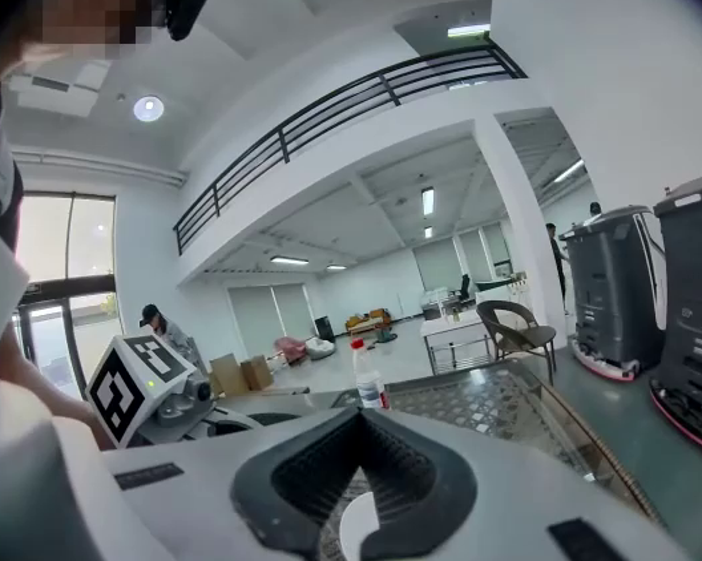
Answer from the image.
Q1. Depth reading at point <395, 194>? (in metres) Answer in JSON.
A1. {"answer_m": 3.13}

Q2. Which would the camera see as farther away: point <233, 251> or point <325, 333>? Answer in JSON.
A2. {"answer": "point <325, 333>"}

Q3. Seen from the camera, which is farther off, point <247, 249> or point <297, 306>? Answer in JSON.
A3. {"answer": "point <297, 306>"}

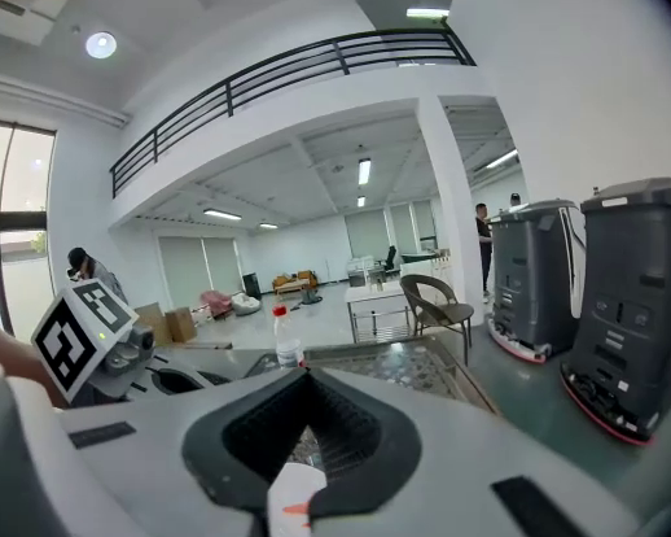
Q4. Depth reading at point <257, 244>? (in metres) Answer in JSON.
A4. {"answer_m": 5.60}

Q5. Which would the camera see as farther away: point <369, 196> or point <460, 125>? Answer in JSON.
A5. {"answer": "point <369, 196>"}

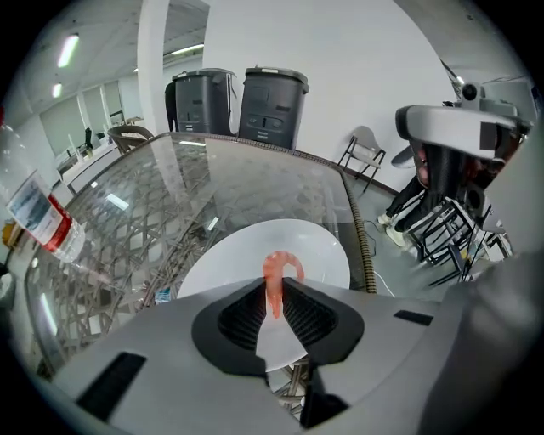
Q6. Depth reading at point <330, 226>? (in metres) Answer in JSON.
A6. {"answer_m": 0.20}

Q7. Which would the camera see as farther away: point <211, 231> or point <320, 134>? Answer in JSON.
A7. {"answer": "point <320, 134>"}

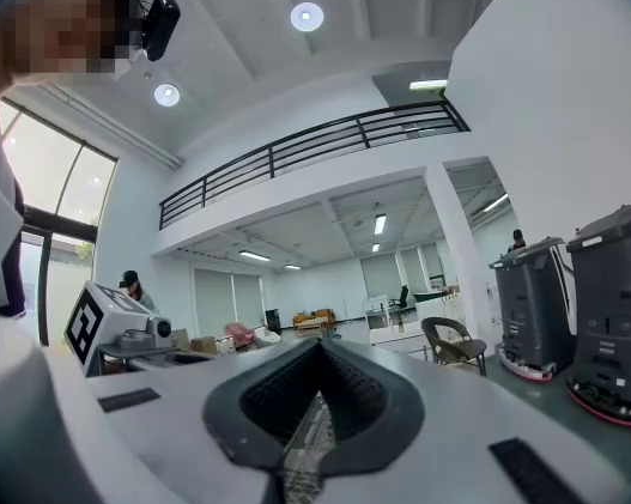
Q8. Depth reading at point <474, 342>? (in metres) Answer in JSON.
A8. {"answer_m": 1.10}

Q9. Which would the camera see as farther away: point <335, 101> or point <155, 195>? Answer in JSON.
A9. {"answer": "point <155, 195>"}

